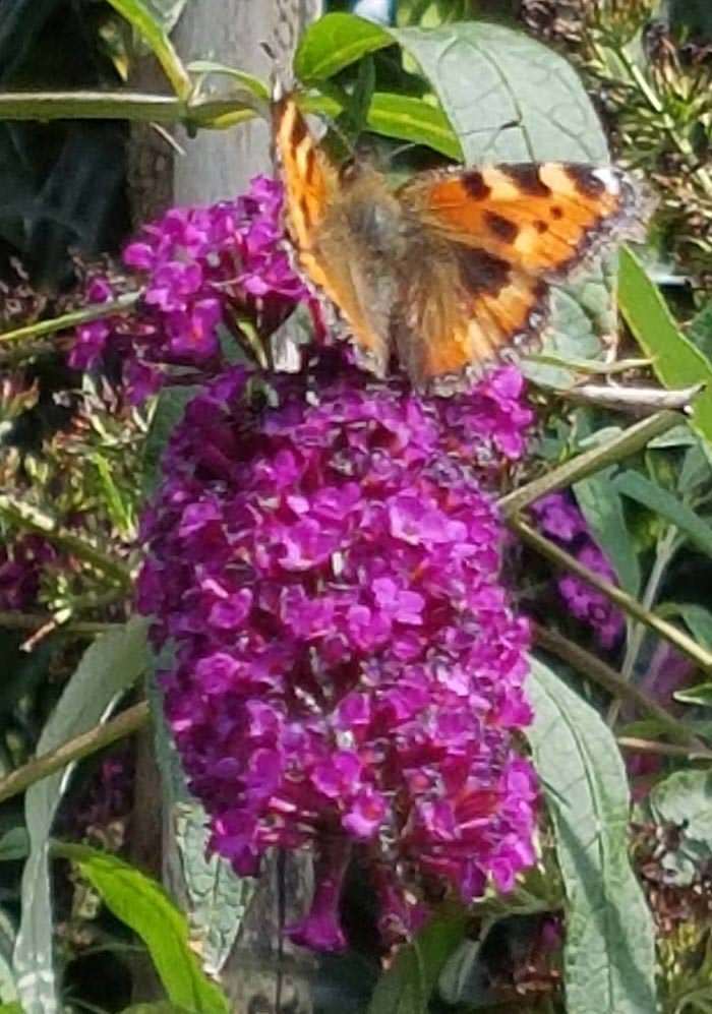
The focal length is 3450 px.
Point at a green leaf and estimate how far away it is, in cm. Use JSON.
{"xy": [592, 853], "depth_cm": 47.7}
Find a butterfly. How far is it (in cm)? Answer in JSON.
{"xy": [443, 250], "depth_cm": 47.8}
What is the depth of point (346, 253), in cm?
46.4
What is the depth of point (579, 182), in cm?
46.1
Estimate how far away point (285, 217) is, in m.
0.447
